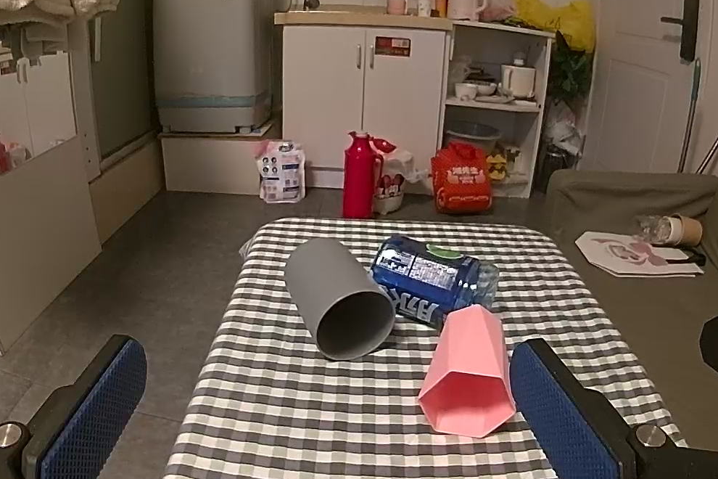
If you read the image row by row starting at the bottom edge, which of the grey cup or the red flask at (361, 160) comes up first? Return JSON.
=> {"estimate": "the grey cup"}
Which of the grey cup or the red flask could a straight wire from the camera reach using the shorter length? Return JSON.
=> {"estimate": "the grey cup"}
